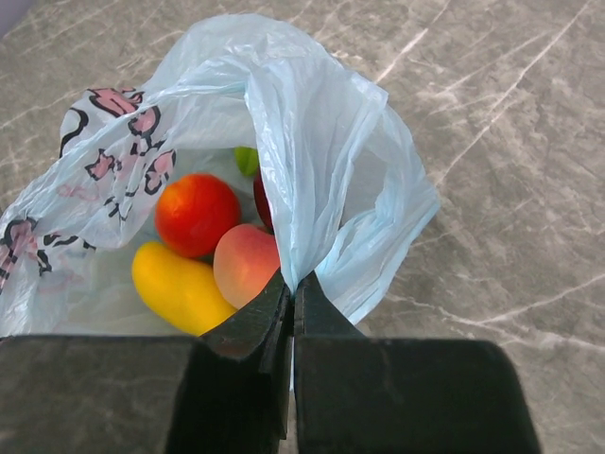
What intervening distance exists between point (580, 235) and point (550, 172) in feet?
0.181

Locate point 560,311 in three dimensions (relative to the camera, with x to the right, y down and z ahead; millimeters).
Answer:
(193, 67, 283)

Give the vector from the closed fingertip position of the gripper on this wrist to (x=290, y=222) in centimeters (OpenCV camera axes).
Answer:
(-0.1, -1.9, -1.8)

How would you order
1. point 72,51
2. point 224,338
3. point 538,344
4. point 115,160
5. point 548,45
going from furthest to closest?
point 72,51
point 548,45
point 538,344
point 115,160
point 224,338

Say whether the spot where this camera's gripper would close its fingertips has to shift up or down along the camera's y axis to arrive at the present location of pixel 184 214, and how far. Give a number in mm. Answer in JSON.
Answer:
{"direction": "up", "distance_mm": 28}

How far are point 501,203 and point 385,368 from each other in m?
0.317

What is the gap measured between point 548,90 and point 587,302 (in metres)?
0.175

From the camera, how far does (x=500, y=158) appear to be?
31.3 centimetres

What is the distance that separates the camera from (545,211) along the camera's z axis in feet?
0.973

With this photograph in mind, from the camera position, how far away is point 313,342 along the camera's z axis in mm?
34

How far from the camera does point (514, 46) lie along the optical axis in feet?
1.059

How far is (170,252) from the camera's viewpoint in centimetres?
34.4

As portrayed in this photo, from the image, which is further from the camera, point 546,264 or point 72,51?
point 72,51

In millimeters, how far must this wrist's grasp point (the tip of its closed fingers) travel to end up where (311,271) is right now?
19

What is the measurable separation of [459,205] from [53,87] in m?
0.544

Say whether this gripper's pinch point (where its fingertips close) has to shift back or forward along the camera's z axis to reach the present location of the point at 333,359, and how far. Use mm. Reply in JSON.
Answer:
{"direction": "back", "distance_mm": 117}

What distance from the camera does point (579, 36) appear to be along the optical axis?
308 millimetres

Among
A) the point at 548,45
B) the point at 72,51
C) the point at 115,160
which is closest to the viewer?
the point at 115,160

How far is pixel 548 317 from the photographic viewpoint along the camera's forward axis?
11.24 inches

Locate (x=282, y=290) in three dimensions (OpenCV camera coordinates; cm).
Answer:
(-0.8, 2.0, 11.1)

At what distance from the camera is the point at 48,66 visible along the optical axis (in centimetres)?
51.5

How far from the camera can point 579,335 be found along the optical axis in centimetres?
27.7

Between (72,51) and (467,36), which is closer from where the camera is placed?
(467,36)

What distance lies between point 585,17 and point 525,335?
0.268m

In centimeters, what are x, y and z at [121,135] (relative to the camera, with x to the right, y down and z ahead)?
(-11.0, -5.2, 21.5)

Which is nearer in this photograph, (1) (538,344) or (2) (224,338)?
(2) (224,338)

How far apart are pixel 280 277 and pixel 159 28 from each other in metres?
0.460
